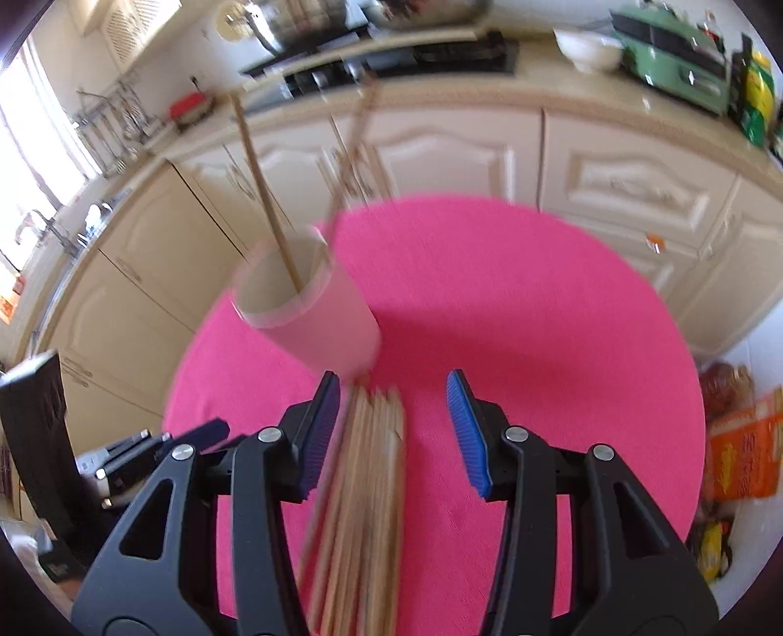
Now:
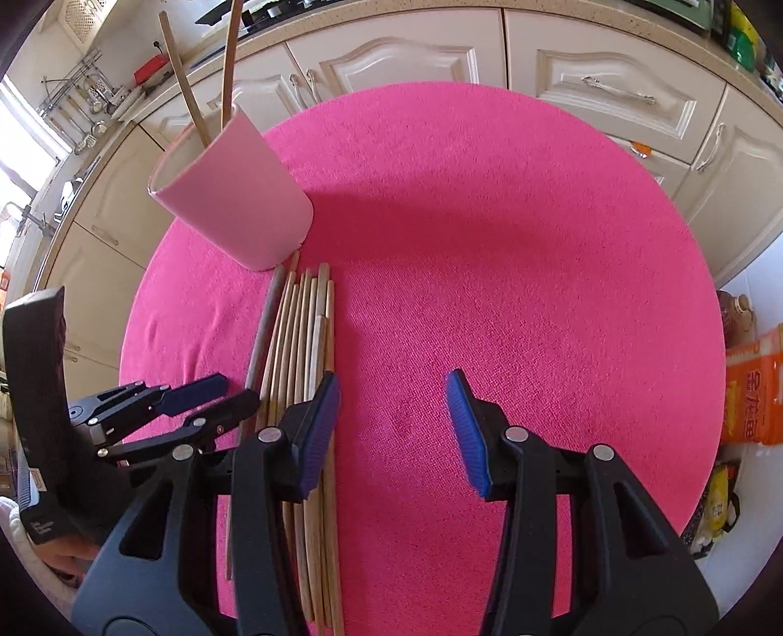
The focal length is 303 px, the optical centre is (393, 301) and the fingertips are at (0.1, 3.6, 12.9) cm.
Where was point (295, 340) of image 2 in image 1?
[369, 450]
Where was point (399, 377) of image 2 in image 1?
[457, 483]
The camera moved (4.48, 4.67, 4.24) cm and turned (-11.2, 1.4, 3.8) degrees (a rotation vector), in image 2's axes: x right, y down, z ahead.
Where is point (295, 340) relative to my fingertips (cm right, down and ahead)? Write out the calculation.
Match in image 1: (369, 450)
Lens distortion: small
Corrected for the turn = (369, 450) rotated by (11.2, -1.4, -3.8) degrees = (371, 384)
Parallax in x = 371 - 295 = 76 px
Pixels from centre = 371 - 393 = -22 px
Depth = (focal length * move right - pixels from centre * move ahead) / parallax = (303 * 4.48 - (-22) * 4.24) / 76 = (1357.44 - (-93.28)) / 76 = 1450.72 / 76 = 19.1 cm
Right of the camera ~ -6.5 cm
Down from the camera ~ 2.6 cm
Offset = (right, down, depth) - fingertips = (-6.5, 2.6, 19.1) - (0.1, 3.6, 12.9) = (-6.6, -1.0, 6.2) cm
Is that point where the fingertips would close? no
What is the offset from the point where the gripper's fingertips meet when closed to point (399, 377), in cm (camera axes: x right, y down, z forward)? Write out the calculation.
Match in image 1: (457, 483)
Lens distortion: too large to triangulate
Depth by eye ~ 16.3 cm
Right of the camera = (x - centre x) * depth / focal length = (399 - 393) * 16.3 / 303 = 0.3 cm
Down from the camera = (y - centre y) * depth / focal length = (377 - 301) * 16.3 / 303 = 4.1 cm
Offset = (right, down, depth) - fingertips = (0.3, 4.1, 16.3) - (0.1, 3.6, 12.9) = (0.2, 0.5, 3.4) cm
Is that point where the fingertips would close? no
